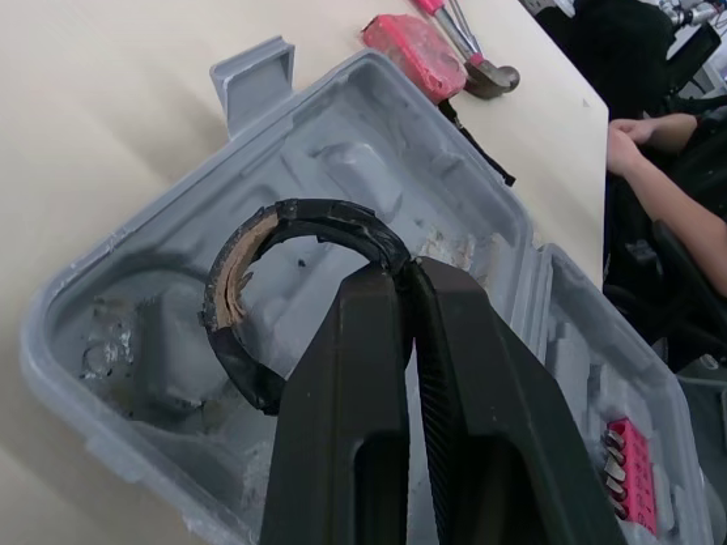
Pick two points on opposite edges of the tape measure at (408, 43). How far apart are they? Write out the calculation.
Physical size: about 6.3 cm
Endpoints: (377, 16), (461, 88)
Size in pixels = sqrt((461 - 377)^2 + (88 - 16)^2) = 111 px
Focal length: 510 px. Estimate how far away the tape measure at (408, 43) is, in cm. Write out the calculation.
Depth = focal length * physical size / size in pixels = 510 * 6.3 / 111 = 28.9 cm
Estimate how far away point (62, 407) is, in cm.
8.9
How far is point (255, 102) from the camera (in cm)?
16.0
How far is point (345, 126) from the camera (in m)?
0.20
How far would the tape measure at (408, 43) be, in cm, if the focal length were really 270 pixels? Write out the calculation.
Depth = focal length * physical size / size in pixels = 270 * 6.3 / 111 = 15.3 cm
